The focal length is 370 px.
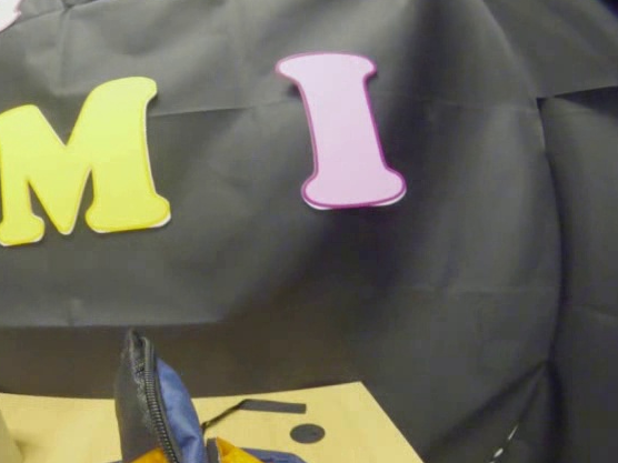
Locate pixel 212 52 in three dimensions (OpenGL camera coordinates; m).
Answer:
(-0.133, 0.369, -0.568)

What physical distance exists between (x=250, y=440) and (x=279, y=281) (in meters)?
0.286

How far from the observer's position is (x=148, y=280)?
53.3 cm

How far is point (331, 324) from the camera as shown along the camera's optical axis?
595mm

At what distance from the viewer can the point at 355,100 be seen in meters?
0.560

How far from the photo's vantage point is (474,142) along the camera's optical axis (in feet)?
1.962

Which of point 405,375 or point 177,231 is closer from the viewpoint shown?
point 177,231

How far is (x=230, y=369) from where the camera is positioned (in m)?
0.576

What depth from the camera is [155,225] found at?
21.14 inches

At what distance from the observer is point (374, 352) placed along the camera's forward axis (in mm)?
620

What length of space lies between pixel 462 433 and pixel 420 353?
255 millimetres

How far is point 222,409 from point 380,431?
0.279m

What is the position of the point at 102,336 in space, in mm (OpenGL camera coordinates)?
(-342, -194, -518)

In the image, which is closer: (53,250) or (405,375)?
(53,250)

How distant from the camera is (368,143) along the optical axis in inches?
21.82

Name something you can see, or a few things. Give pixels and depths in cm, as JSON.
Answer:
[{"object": "small dark disc", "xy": [306, 433], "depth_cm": 49.3}]

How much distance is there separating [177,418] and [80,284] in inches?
20.36
